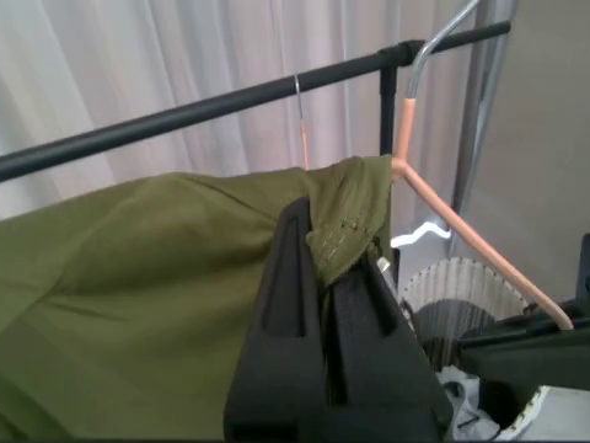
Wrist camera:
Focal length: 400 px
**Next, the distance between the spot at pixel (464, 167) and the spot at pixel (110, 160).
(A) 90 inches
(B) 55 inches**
(B) 55 inches

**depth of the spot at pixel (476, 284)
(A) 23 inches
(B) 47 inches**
(B) 47 inches

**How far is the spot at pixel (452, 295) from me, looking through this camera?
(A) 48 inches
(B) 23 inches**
(A) 48 inches

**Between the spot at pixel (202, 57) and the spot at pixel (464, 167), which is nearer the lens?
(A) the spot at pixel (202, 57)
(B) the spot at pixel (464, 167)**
(A) the spot at pixel (202, 57)

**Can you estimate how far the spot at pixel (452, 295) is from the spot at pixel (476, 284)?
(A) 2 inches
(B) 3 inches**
(B) 3 inches

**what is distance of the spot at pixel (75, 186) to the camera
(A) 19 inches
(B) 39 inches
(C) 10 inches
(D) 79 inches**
(B) 39 inches

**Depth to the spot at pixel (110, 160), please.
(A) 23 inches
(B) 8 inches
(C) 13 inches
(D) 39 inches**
(D) 39 inches

